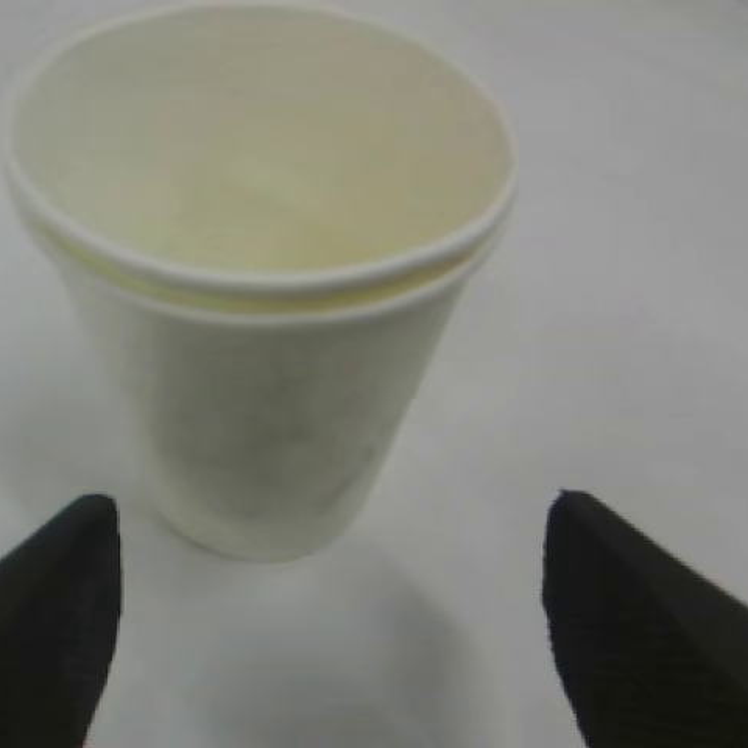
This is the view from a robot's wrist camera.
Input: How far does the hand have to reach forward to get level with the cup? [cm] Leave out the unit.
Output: 4.4
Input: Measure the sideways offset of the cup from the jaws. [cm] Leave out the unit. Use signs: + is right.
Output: -1.3
